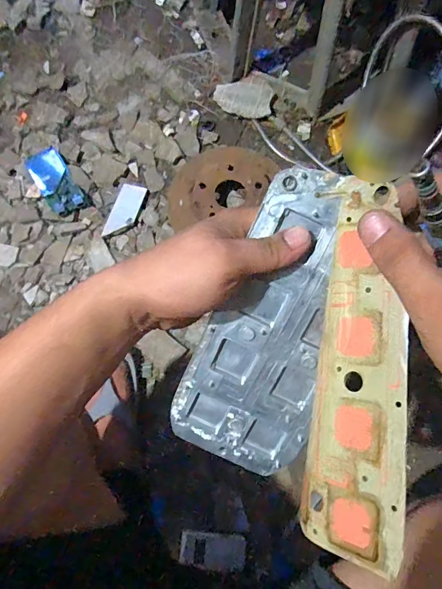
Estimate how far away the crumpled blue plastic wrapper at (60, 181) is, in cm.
81.1
